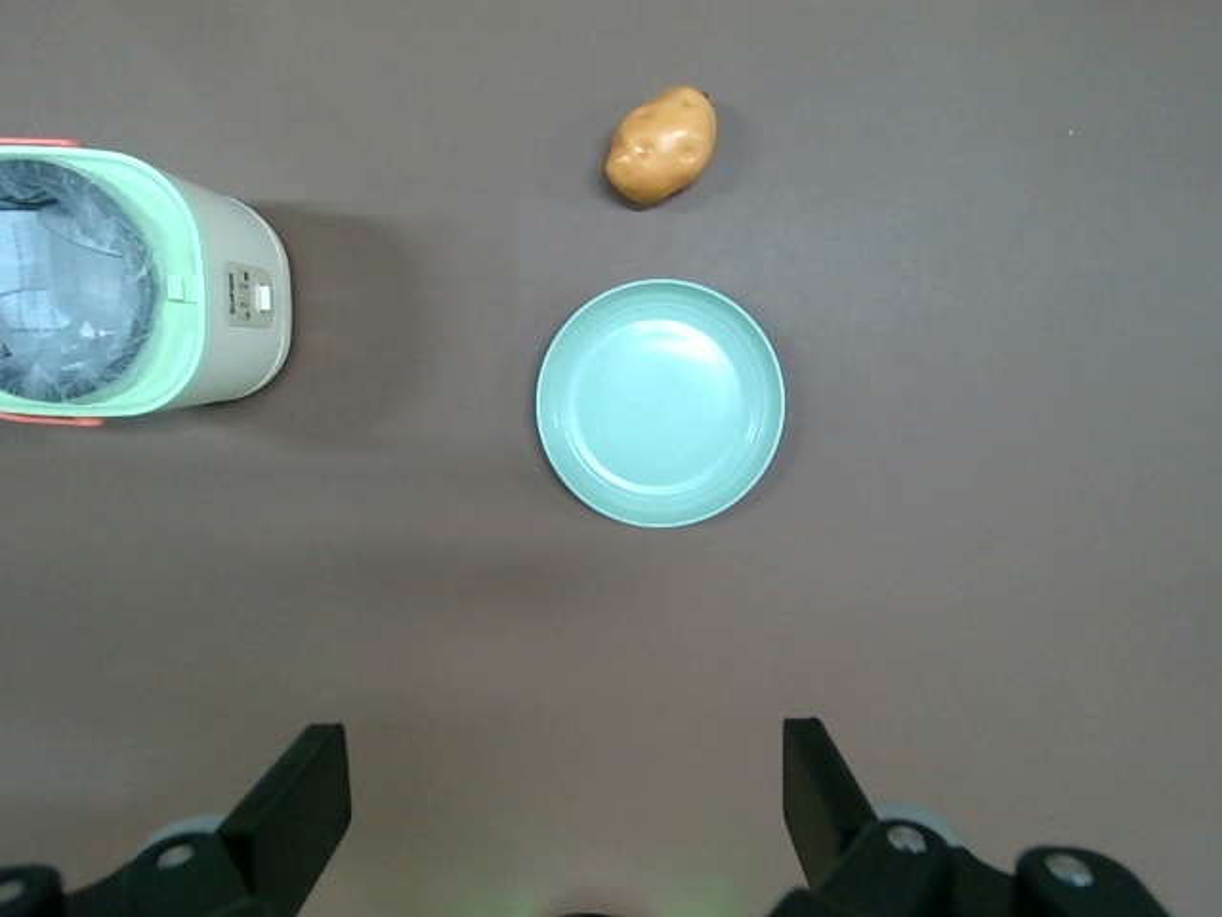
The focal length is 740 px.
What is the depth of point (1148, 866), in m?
0.661
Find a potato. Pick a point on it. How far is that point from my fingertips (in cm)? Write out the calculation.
Where the fingertips would meet: at (573, 713), depth ≈ 15.5 cm
Potato: at (663, 142), depth ≈ 53.1 cm
Ahead = object depth - fingertip depth = 53.1 - 15.5 = 37.6 cm
Right of the fingertips ≈ 4.2 cm
Down from the fingertips ≈ -28.3 cm
Straight-line distance = √(ahead² + right² + down²) = √(37.6² + 4.2² + (-28.3)²) = 47.2 cm
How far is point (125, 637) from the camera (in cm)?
65.0
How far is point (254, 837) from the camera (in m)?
0.104
